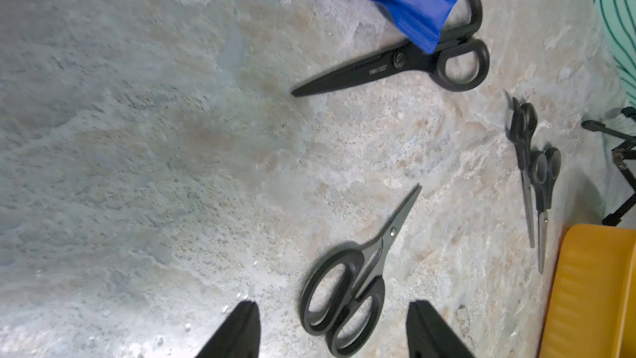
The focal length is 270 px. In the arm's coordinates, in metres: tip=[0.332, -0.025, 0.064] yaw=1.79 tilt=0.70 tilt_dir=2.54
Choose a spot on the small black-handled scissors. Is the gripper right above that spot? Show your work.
Small black-handled scissors: pixel (360, 284)
Where the gripper would land: (278, 261)
Offset right in the picture ≈ 0.053 m
Offset up in the picture ≈ -0.022 m
Picture right, in the arm's axes = (cos(yaw), sin(yaw)) = (cos(1.79), sin(1.79)) = (-0.217, 0.976)
Picture up, in the arm's axes = (-sin(yaw), cos(yaw)) = (-0.976, -0.217)
Move = offset right × picture right + offset up × picture up = 0.053 × (-0.217, 0.976) + (-0.022) × (-0.976, -0.217) = (0.010, 0.057) m
New position = tip + move = (0.332, -0.025) + (0.010, 0.057) = (0.342, 0.032) m
Length of the move = √(0.010² + 0.057²) = 0.058 m
Lined up (within 0.02 m)? 0.058 ≥ 0.02, so no
